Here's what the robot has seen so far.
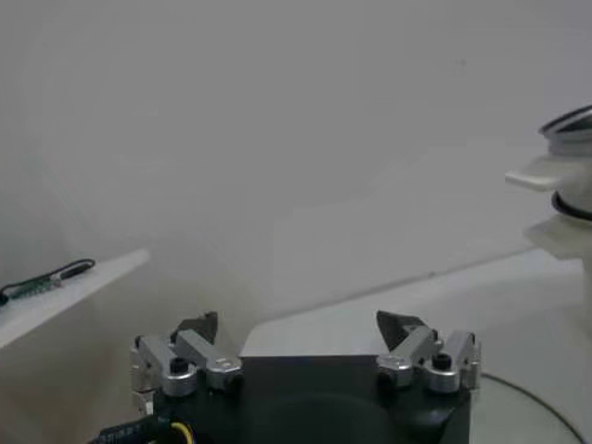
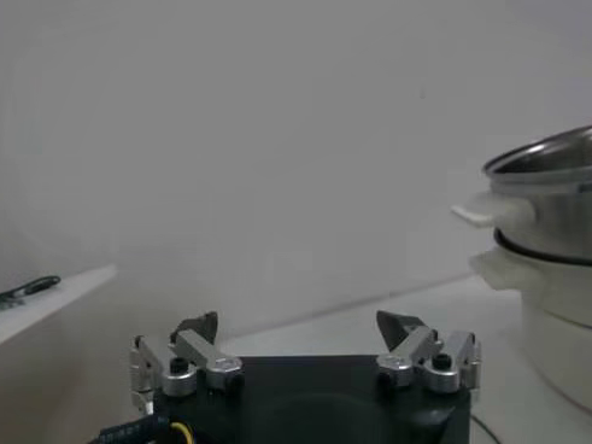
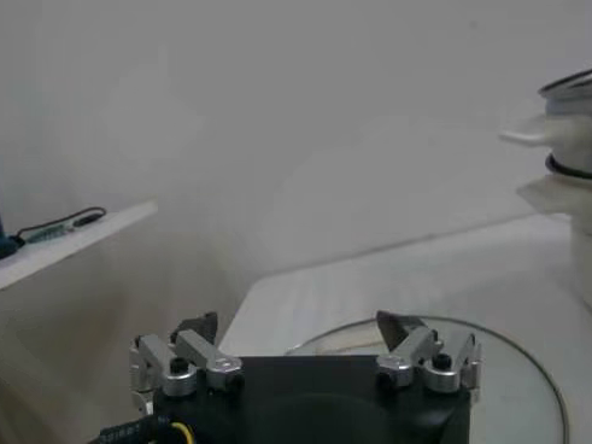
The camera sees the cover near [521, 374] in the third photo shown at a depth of 346 mm.
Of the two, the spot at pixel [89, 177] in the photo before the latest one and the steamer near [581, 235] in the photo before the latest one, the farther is the spot at pixel [89, 177] in the photo before the latest one.
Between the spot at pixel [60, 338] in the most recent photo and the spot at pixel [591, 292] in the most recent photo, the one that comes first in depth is the spot at pixel [591, 292] in the most recent photo.
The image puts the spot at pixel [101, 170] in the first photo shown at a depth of 723 mm.
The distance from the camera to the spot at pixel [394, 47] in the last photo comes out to 645 mm.
